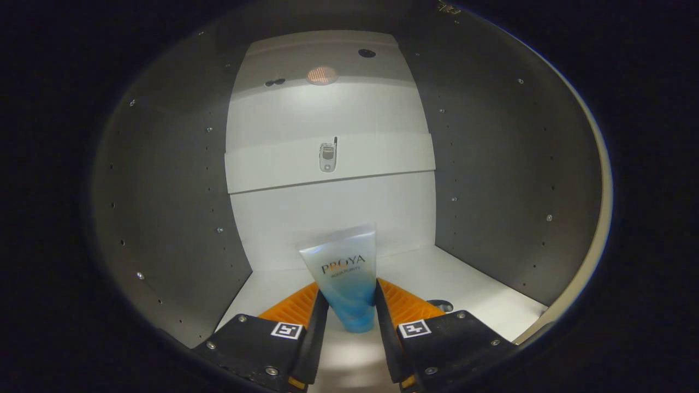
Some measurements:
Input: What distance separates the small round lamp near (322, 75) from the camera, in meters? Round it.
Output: 0.24
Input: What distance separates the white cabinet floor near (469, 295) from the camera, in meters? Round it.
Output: 0.16
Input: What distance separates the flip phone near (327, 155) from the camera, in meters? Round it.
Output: 0.26
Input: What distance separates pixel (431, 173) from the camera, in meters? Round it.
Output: 0.30
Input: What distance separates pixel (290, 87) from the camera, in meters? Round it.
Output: 0.23
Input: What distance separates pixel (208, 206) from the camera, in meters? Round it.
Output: 0.18
